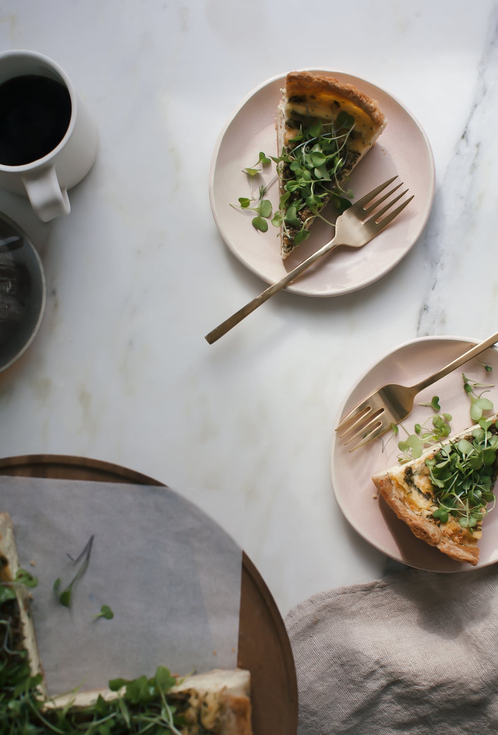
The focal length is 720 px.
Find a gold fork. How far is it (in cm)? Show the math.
Position in the image: (342, 236)
Endpoints: (206, 340), (407, 190)
Size in pixels = sqrt((407 - 206)^2 + (340 - 190)^2) = 251 px
True size ≈ 20.5 cm
Distance from the camera = focal length * true size / size in pixels = 720 * 20.5 / 251 = 58.8 cm
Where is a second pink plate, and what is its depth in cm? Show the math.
Position in the image: (368, 175)
Endpoints: (210, 186), (433, 197)
Size in pixels = sqrt((433 - 210)^2 + (197 - 186)^2) = 223 px
True size ≈ 18.4 cm
Distance from the camera = focal length * true size / size in pixels = 720 * 18.4 / 223 = 59.4 cm
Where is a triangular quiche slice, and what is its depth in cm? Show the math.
Position in the image: (319, 148)
Endpoints: (284, 258), (337, 80)
Size in pixels = sqrt((337 - 284)^2 + (258 - 80)^2) = 186 px
True size ≈ 14.9 cm
Distance from the camera = focal length * true size / size in pixels = 720 * 14.9 / 186 = 57.7 cm
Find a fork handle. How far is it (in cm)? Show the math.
Position in the image: (268, 292)
Endpoints: (206, 340), (339, 242)
Size in pixels = sqrt((339 - 206)^2 + (340 - 242)^2) = 165 px
True size ≈ 13.3 cm
Distance from the camera = focal length * true size / size in pixels = 720 * 13.3 / 165 = 58.0 cm
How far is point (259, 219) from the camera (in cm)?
58.7
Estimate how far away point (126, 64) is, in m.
0.612
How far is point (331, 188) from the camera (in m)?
0.591
